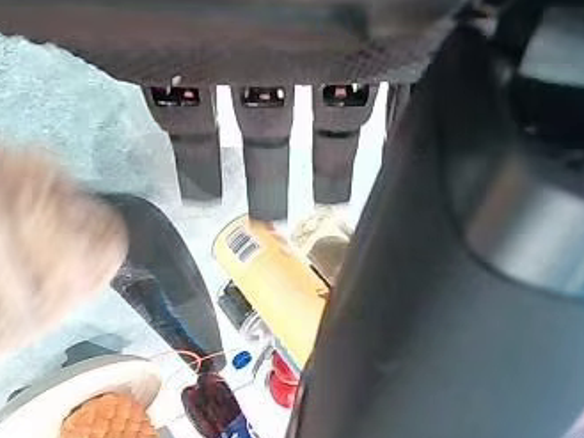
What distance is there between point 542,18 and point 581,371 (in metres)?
0.040

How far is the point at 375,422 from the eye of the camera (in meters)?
0.076

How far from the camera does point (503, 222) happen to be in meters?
0.052

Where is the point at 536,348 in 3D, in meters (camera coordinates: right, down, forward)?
(0.028, 0.015, 0.061)

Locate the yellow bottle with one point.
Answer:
[276, 284]

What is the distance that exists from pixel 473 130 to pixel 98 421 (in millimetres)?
572

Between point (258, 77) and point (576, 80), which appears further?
point (258, 77)

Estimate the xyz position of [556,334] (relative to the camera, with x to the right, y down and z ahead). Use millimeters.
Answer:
(29, 13, 59)

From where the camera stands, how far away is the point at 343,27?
0.205 feet

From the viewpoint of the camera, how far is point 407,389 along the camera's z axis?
0.231ft

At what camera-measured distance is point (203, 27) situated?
6.2 cm

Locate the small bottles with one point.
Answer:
(235, 437)

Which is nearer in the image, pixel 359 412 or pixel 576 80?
pixel 576 80

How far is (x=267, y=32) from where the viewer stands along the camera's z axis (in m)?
0.064

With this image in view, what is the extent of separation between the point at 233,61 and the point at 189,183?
8.6 centimetres

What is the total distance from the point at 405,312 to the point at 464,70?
29 mm

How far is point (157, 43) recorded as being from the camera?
0.068m

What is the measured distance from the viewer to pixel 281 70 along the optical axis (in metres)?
0.079
